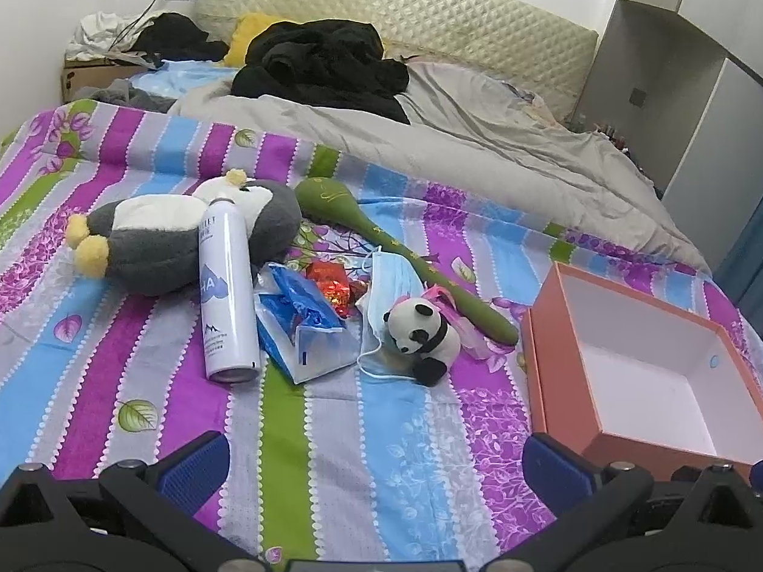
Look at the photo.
- depth reading for the small panda plush: 494 mm.
- nearest to cam (the empty orange box|the blue packet): The blue packet.
- the white spray can aperture needed: 59 mm.
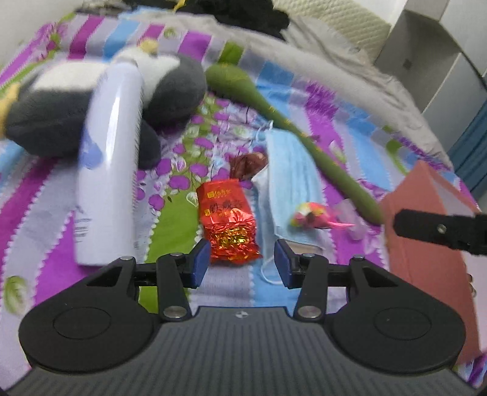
- depth reading for the red foil packet: 229 mm.
- nearest to cam (the dark wrapped sweet|the white spray bottle): The white spray bottle.
- the dark wrapped sweet aperture needed: 34 mm.
